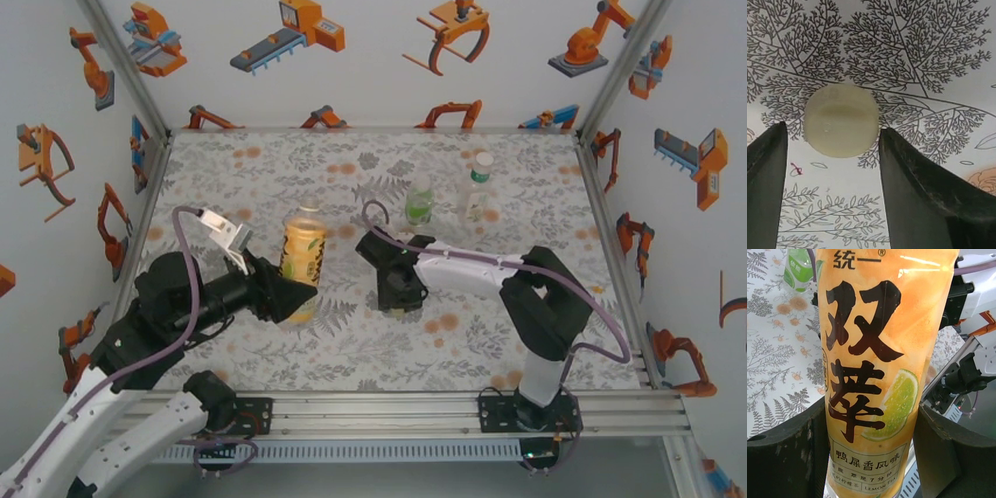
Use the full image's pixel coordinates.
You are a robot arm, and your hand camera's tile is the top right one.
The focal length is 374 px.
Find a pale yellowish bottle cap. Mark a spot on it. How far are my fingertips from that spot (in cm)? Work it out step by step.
Where the fingertips would meet: pixel (832, 133), depth ~ 14.9 cm
Pale yellowish bottle cap: pixel (841, 120), depth ~ 13.6 cm
Forward = object depth - fingertip depth = 13.6 - 14.9 = -1.3 cm
Right of the fingertips ~ 0.3 cm
Down from the fingertips ~ -0.6 cm
Distance = sqrt(forward**2 + right**2 + down**2) = sqrt((-1.3)**2 + 0.3**2 + (-0.6)**2) = 1.5 cm
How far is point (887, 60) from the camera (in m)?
0.14
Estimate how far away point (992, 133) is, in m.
0.16
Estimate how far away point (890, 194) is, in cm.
11.7
